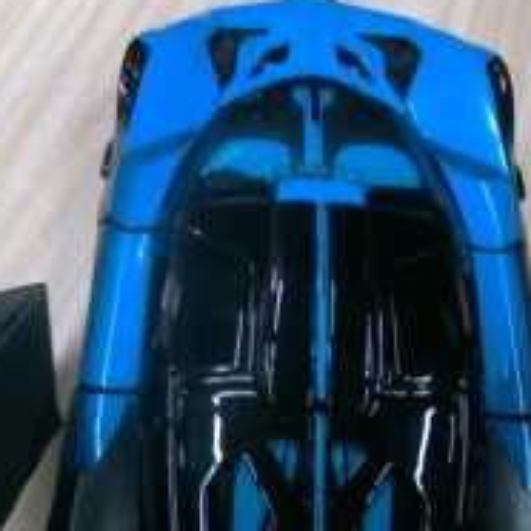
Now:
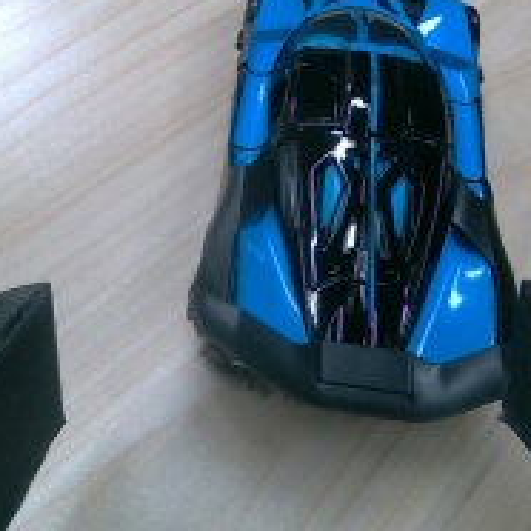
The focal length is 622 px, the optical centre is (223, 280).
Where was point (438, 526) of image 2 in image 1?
out of view
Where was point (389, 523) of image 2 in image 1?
out of view
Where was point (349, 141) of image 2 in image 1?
moved
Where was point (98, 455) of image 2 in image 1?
out of view
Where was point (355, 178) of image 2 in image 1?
moved
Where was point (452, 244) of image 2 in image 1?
moved
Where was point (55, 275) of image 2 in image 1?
out of view
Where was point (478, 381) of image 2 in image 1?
out of view
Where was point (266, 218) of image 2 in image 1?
moved
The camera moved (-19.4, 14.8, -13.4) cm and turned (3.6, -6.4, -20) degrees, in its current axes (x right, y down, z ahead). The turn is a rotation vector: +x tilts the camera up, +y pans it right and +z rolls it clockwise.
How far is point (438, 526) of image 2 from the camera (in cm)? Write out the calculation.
In image 1: out of view, so can't triangulate
Depth ≈ 13.0 cm
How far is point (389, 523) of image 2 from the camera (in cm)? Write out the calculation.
In image 1: out of view, so can't triangulate
Depth ≈ 13.0 cm
